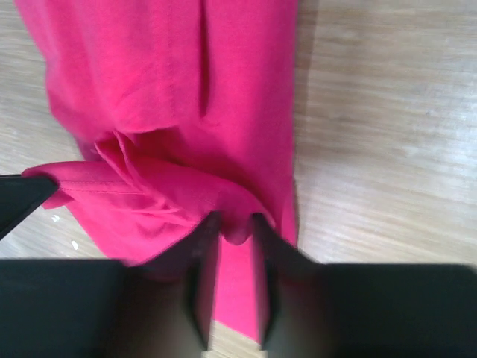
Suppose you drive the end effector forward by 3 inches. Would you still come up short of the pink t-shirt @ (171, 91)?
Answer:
no
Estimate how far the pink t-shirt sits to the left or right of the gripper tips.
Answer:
1 inch left
